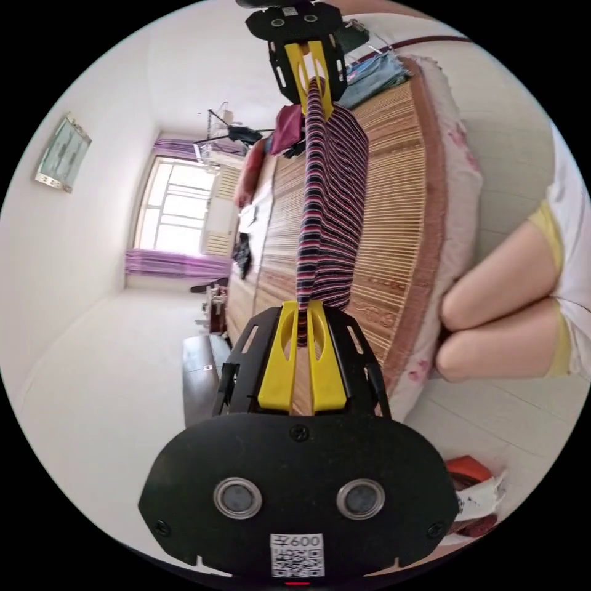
Prompt: depth check: point x=415, y=263 beyond point x=388, y=269?
Options: Yes | No
Response: No

Prompt: Give me the range from the camera to point x=153, y=268.
Options: 6991 millimeters | 3645 millimeters
Response: 3645 millimeters

Prompt: What is the distance between the camera and point x=284, y=245?
Options: 532 millimeters | 821 millimeters
Response: 821 millimeters

Prompt: What distance is point x=418, y=198 from the camera at?
Options: 448 millimeters | 284 millimeters
Response: 284 millimeters

Prompt: Can you tell how far point x=209, y=194 is from the camera?
Options: 6581 millimeters | 1467 millimeters | 3990 millimeters | 2419 millimeters
Response: 3990 millimeters

Prompt: What's the z-distance of point x=271, y=293 from the camera?
Options: 239 millimeters | 124 millimeters | 462 millimeters | 890 millimeters
Response: 890 millimeters

Prompt: Could you tell me how far apart point x=271, y=293 and point x=388, y=269 really are?
Options: 909 millimeters | 1310 millimeters | 630 millimeters | 1890 millimeters
Response: 630 millimeters

Prompt: Give me the direct distance from point x=153, y=268 to point x=418, y=198.
Options: 5399 millimeters | 10682 millimeters | 2729 millimeters | 1379 millimeters
Response: 5399 millimeters

